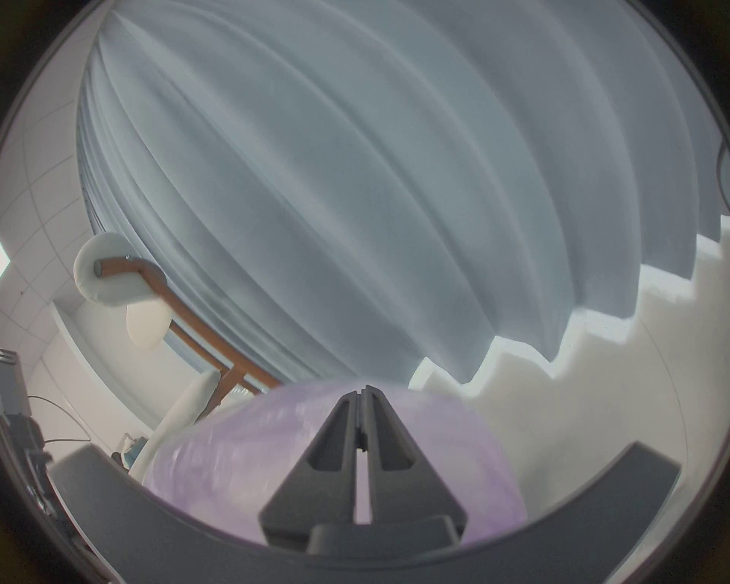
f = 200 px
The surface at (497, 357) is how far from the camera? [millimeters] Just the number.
386
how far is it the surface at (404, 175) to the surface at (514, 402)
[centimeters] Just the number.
45.4
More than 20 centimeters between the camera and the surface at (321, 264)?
Yes.
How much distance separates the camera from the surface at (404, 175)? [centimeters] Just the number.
26.2
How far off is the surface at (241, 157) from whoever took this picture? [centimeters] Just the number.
30.9
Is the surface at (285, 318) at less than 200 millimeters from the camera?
No.
